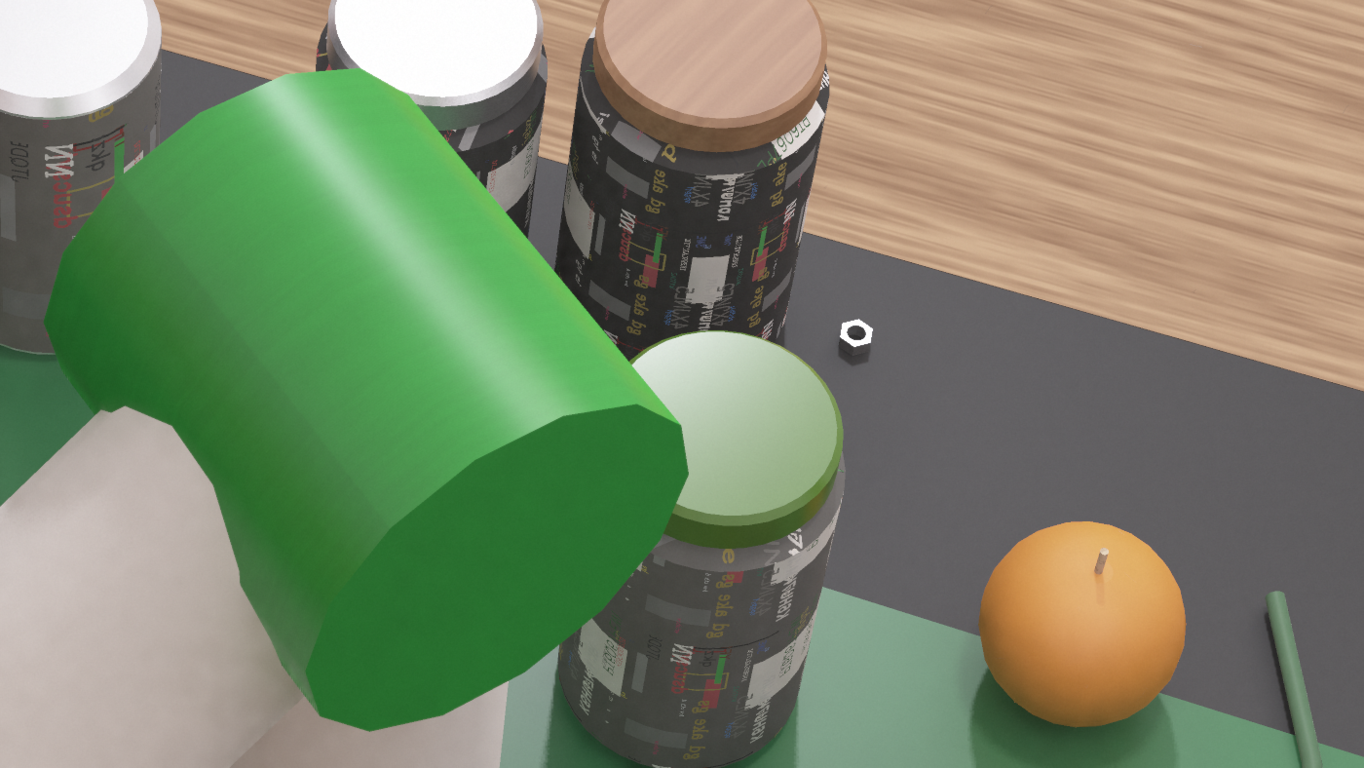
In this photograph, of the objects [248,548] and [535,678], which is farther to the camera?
[535,678]

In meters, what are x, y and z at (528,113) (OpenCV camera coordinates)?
(-0.045, -0.080, 1.383)

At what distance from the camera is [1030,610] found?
53.58 inches

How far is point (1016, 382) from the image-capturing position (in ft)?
4.837

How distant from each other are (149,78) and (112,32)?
0.67 inches

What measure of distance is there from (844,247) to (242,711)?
1.919ft

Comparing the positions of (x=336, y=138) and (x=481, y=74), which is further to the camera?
(x=481, y=74)

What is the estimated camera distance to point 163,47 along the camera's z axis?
8.485ft

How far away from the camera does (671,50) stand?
4.496ft

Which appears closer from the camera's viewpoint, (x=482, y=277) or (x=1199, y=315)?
(x=482, y=277)

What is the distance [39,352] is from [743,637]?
0.851 feet

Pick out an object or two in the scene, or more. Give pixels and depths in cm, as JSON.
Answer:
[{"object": "jar", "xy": [692, 166], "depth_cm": 136.9}]

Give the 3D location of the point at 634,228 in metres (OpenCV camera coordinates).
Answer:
(-0.014, -0.046, 1.397)

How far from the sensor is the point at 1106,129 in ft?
8.597

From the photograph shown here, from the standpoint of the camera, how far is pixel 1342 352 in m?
2.542

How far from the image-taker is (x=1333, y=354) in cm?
254.1

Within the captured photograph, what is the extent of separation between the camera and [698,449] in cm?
128.2

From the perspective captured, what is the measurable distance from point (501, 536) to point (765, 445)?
36.6 centimetres
